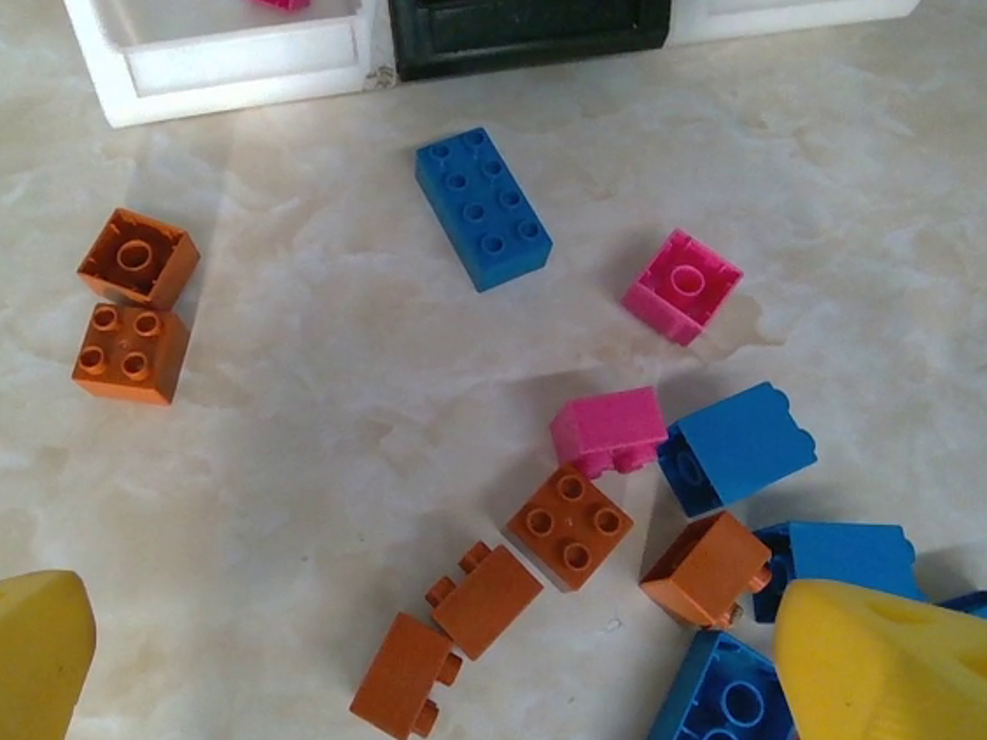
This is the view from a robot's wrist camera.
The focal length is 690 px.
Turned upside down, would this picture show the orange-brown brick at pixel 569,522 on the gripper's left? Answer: yes
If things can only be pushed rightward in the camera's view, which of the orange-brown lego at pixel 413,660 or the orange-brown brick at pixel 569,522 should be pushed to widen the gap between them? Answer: the orange-brown brick
